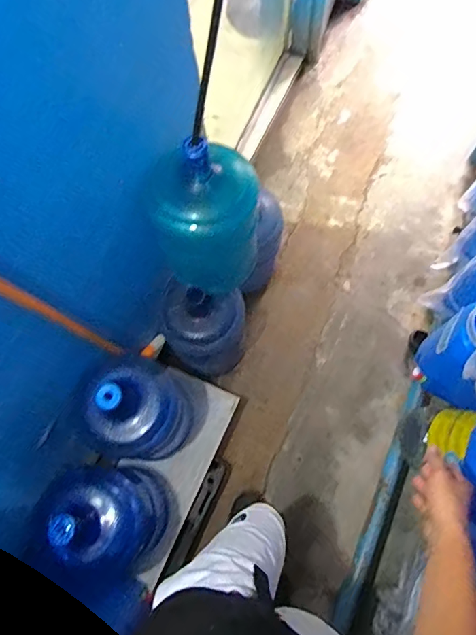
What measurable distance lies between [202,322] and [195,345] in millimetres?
73

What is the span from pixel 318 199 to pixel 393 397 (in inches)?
31.25

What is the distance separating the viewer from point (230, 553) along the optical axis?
0.762 meters

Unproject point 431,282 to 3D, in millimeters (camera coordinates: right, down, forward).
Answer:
(706, -128, 1714)

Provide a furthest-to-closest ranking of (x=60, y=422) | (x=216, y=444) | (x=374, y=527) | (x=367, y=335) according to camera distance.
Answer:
(x=367, y=335)
(x=216, y=444)
(x=374, y=527)
(x=60, y=422)

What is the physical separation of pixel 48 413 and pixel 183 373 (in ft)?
1.529

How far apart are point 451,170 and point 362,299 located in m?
0.641

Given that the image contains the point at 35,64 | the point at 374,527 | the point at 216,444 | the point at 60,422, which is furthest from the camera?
the point at 216,444

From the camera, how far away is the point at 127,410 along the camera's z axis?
3.633 ft

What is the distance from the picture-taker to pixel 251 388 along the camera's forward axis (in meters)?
1.600

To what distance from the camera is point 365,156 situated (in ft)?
6.138

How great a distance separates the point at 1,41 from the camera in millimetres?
610

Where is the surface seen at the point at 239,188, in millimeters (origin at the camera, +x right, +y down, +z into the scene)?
(2, -276, 1006)

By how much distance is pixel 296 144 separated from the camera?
1878mm

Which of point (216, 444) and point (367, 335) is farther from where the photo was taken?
point (367, 335)

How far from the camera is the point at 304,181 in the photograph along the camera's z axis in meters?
1.834

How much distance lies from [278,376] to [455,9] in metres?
1.845

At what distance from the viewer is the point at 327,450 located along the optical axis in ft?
4.930

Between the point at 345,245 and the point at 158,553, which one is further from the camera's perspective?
the point at 345,245

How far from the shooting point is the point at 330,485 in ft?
4.860

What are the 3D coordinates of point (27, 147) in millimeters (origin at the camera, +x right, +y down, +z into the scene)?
(-333, -269, 742)

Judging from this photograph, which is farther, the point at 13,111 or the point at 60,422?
the point at 60,422

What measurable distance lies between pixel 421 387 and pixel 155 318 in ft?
2.611
